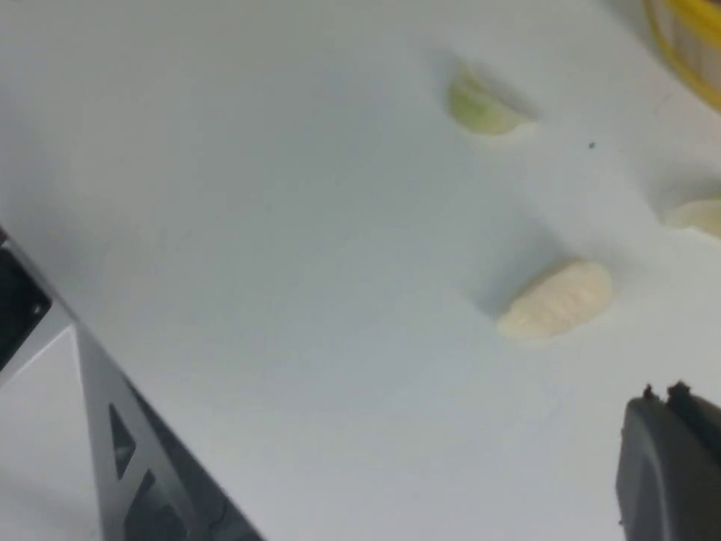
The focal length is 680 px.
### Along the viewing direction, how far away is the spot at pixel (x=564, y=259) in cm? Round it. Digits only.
34

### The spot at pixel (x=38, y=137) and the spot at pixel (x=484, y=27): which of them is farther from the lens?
spot at pixel (x=38, y=137)

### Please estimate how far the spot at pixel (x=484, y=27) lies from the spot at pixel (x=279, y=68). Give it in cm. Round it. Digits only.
14

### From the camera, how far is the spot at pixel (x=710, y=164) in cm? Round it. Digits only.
33

